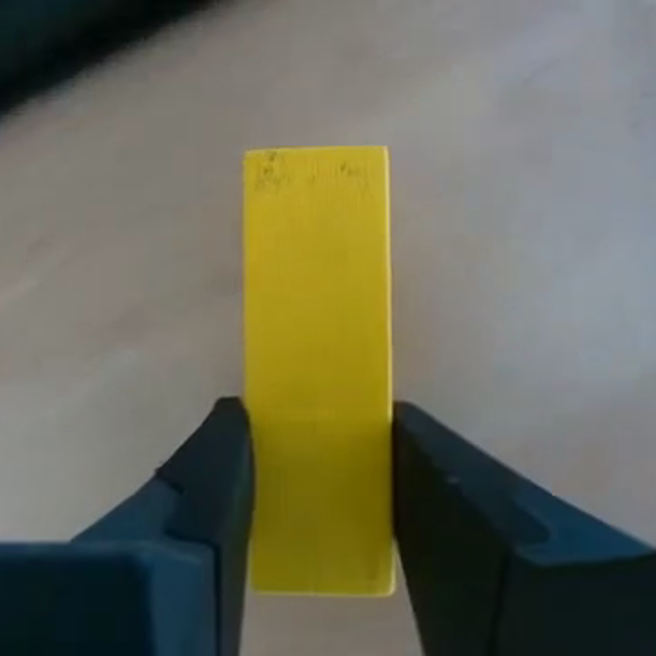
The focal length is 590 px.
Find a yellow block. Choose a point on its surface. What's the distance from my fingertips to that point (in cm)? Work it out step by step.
Where the fingertips would meet: pixel (320, 436), depth ≈ 11.0 cm
Yellow block: pixel (316, 188), depth ≈ 9.5 cm
Ahead = object depth - fingertip depth = 9.5 - 11.0 = -1.5 cm
Right of the fingertips ≈ -0.2 cm
Down from the fingertips ≈ -4.2 cm
Straight-line distance = √(ahead² + right² + down²) = √((-1.5)² + (-0.2)² + (-4.2)²) = 4.5 cm
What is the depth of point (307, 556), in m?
0.093
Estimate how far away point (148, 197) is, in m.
0.111
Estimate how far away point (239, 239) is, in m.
0.110
